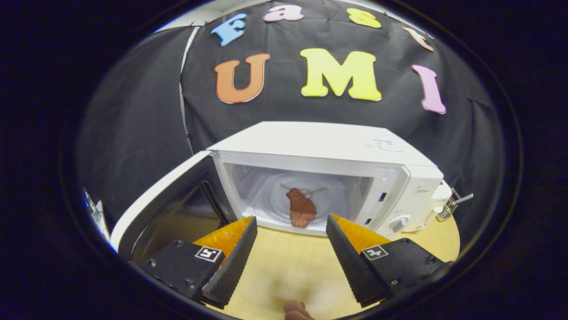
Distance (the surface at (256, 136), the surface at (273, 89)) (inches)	15.1
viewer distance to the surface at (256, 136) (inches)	12.3
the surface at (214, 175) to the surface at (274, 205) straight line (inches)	7.7
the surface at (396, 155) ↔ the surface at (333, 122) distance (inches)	16.4
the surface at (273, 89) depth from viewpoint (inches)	21.7
